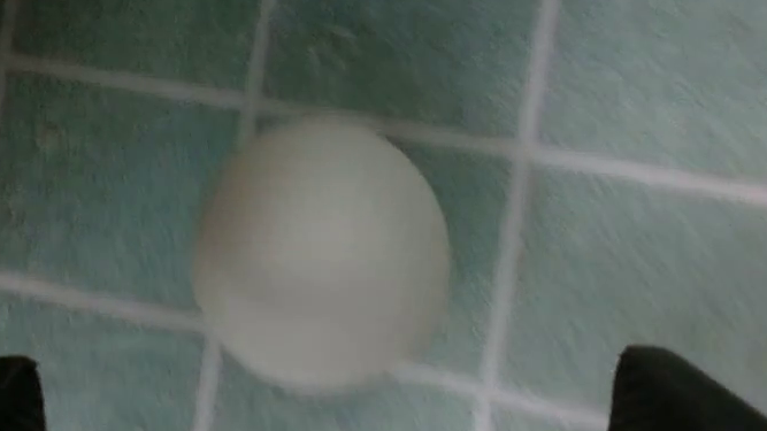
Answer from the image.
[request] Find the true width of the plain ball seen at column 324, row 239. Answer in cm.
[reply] about 3.9 centimeters
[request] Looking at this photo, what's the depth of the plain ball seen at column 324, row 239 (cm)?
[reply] about 14.8 centimeters
